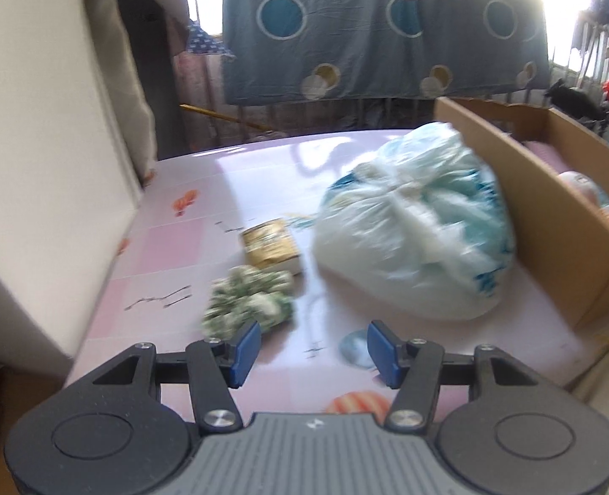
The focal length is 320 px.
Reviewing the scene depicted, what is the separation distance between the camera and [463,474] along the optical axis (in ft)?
0.127

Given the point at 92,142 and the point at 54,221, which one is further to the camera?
the point at 92,142

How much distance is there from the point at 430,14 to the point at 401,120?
0.608 meters

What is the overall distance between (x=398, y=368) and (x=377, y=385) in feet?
0.541

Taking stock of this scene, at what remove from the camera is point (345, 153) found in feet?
1.774

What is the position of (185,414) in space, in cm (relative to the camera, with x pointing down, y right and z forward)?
(14.0, -10.2, 22.6)

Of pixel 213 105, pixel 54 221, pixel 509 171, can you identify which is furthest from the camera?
pixel 213 105

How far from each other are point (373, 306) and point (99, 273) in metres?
0.347

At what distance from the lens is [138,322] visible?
30.8 centimetres

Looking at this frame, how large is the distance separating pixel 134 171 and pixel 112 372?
1.760ft

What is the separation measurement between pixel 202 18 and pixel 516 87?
1.647m

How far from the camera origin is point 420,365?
0.081 m

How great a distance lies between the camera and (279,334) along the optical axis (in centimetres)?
28.3

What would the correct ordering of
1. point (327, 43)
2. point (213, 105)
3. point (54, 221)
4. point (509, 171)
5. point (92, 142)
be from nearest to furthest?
point (54, 221), point (509, 171), point (92, 142), point (327, 43), point (213, 105)

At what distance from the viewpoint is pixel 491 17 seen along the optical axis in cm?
102.0

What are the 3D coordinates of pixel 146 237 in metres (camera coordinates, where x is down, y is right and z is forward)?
(-0.016, -0.231, 0.419)

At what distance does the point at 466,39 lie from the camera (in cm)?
112.7

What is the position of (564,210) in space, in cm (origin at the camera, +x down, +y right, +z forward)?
(-3.7, 25.1, 22.5)

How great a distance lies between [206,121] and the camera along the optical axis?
144.3 cm

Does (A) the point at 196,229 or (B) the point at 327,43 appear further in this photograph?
(B) the point at 327,43

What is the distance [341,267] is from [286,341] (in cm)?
8.8

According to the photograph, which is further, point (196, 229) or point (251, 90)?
point (251, 90)

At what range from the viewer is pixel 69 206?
0.296 meters
